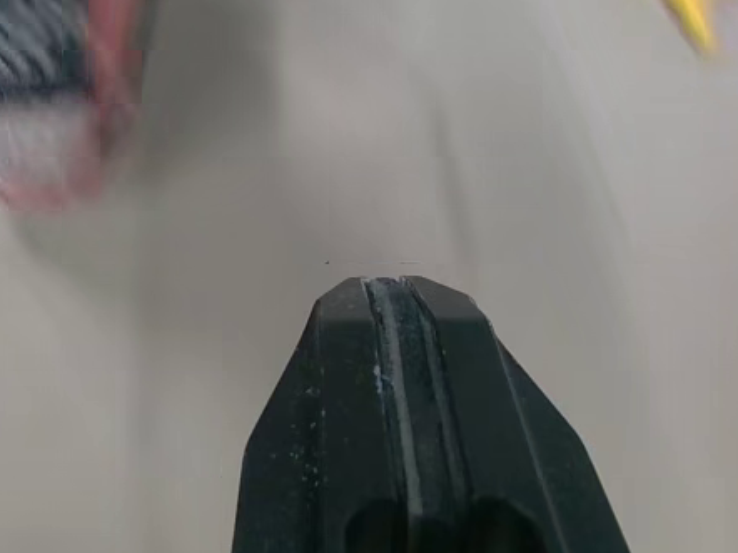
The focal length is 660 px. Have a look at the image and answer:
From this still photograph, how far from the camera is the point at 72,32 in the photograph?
13.9 centimetres

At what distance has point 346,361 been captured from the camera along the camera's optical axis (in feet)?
0.227

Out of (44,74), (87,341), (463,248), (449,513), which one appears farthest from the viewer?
(463,248)

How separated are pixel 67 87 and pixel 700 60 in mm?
366

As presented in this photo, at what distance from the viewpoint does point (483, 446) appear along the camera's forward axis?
0.205 feet

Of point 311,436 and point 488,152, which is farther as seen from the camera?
point 488,152

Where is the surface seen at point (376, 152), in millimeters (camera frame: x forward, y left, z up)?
(271, -3, 52)

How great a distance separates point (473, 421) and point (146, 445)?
0.495ft

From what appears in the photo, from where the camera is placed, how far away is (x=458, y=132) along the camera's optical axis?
29.3cm

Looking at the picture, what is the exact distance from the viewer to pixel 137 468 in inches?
7.36

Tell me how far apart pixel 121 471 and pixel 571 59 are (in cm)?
29.5

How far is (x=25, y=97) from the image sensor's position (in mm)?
149

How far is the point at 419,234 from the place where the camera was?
261 millimetres

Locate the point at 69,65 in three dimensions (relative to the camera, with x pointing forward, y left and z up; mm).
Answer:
(147, 71, 50)

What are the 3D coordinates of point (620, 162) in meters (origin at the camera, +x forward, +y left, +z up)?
(0.323, -0.122, 0.056)

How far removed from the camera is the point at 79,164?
185 millimetres

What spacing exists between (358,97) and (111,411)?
165 millimetres

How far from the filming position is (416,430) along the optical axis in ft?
0.209

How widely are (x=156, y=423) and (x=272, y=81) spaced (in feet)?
0.484

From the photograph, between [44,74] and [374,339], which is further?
[44,74]

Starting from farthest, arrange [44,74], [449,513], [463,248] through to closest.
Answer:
[463,248], [44,74], [449,513]

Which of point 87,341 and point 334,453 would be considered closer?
point 334,453

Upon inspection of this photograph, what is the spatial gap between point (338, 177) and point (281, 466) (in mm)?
204
